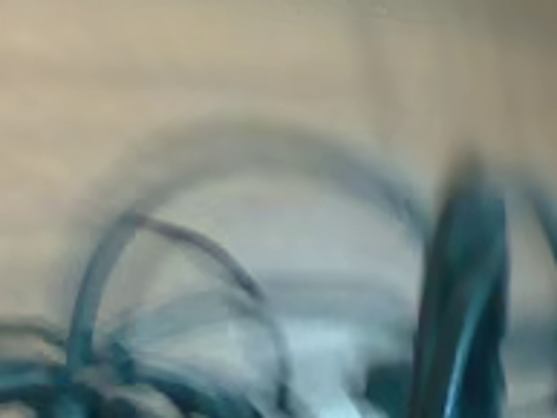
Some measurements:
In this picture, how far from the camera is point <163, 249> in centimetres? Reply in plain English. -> Close to 41.1 centimeters.
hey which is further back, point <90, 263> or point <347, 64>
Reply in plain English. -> Point <347, 64> sits farther back.
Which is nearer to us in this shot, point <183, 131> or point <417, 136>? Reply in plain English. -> Point <183, 131> is nearer the lens.
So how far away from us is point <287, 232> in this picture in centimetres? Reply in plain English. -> Looks like 44.5 centimeters.
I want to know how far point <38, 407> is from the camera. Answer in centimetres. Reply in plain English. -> Point <38, 407> sits about 36.6 centimeters away.
